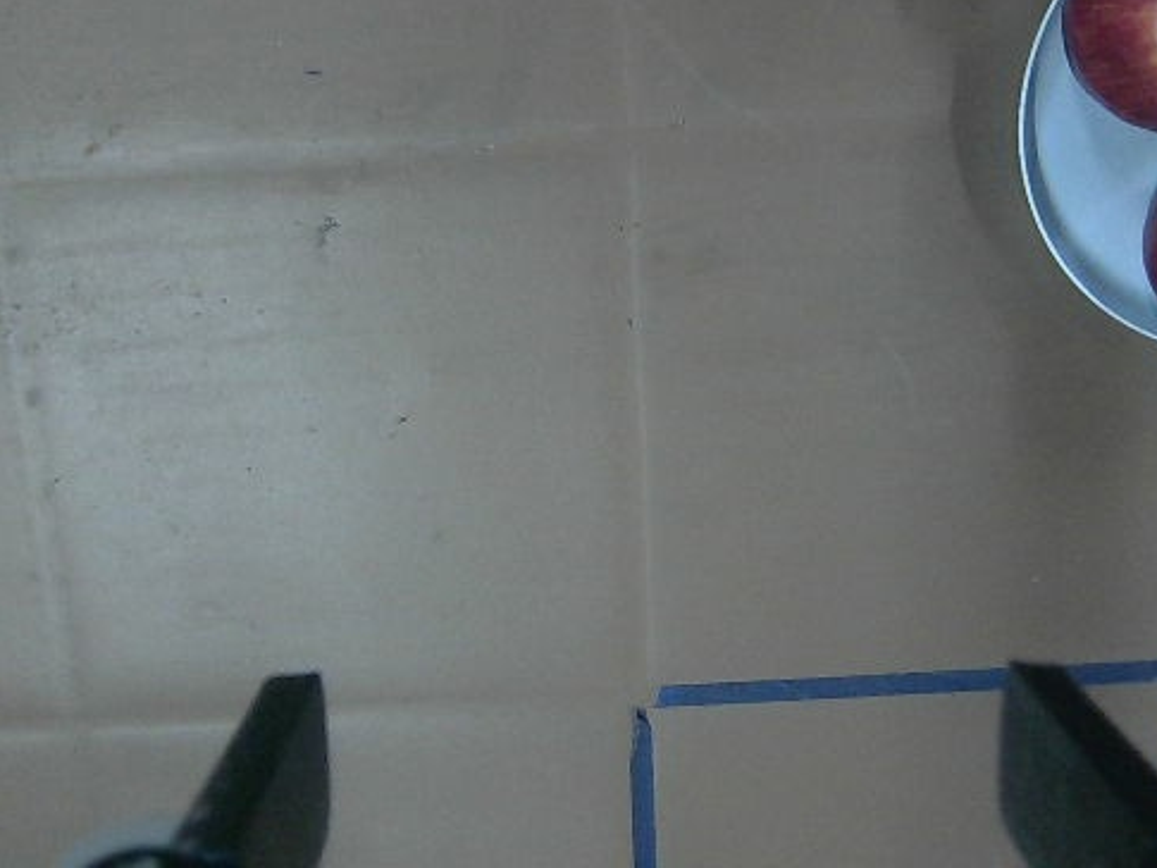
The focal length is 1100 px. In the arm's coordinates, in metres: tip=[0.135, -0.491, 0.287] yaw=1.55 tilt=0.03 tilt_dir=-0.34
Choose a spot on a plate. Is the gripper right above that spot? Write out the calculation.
Plate: at (1091, 170)
Spot straight below the gripper: (614, 352)
Offset right in the picture ≈ 0.187 m
Offset up in the picture ≈ 0.071 m
Picture right, in the arm's axes = (cos(yaw), sin(yaw)) = (cos(1.55), sin(1.55)) = (0.021, 1.000)
Picture up, in the arm's axes = (-sin(yaw), cos(yaw)) = (-1.000, 0.021)
Move = offset right · picture right + offset up · picture up = 0.187 · (0.021, 1.000) + 0.071 · (-1.000, 0.021) = (-0.067, 0.188) m
Goal = tip + move = (0.135, -0.491) + (-0.067, 0.188) = (0.068, -0.303) m
Length of the move = √((-0.067)² + 0.188²) = 0.200 m
Lined up (within 0.02 m)? 0.200 ≥ 0.02, so no
